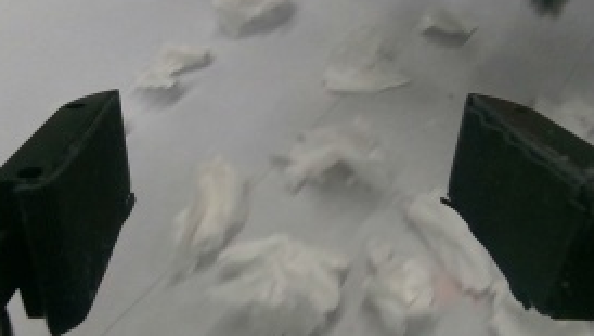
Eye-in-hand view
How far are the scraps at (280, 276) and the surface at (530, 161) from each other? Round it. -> About 13cm.
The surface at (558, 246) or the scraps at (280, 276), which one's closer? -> The surface at (558, 246), it seems.
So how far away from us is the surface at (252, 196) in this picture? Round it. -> About 22cm.
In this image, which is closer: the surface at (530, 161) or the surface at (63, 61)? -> Looks like the surface at (530, 161).
